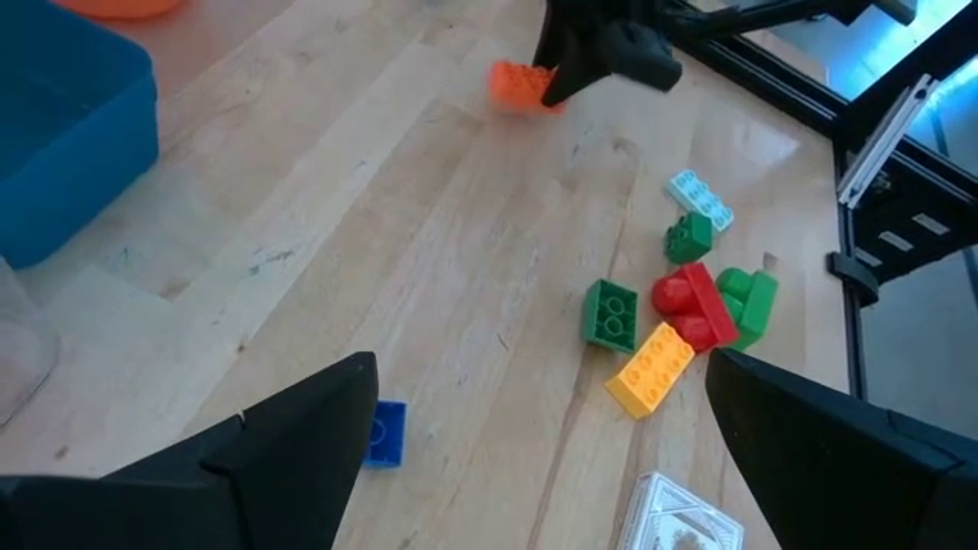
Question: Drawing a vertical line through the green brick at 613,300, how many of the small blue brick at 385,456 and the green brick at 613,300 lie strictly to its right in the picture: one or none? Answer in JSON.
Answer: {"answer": "none"}

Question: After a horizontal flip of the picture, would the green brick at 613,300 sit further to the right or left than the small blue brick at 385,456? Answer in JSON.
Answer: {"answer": "left"}

